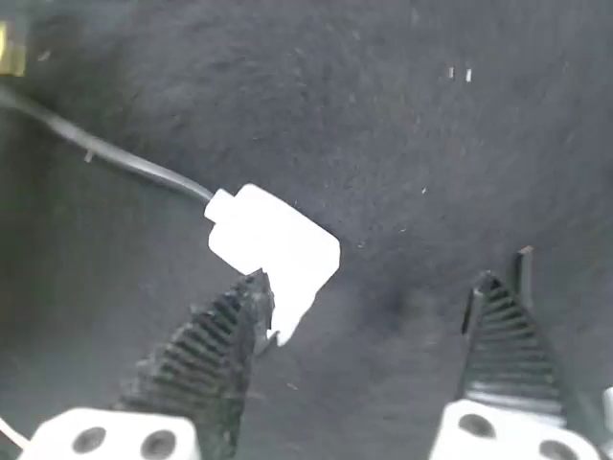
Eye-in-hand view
- sensor-to-pixel 163,271 distance: 20 centimetres
- proximity winner pixel 382,115 vs pixel 330,443: pixel 382,115
- depth of pixel 534,87: 17 centimetres
- pixel 479,386 depth estimate: 9 centimetres
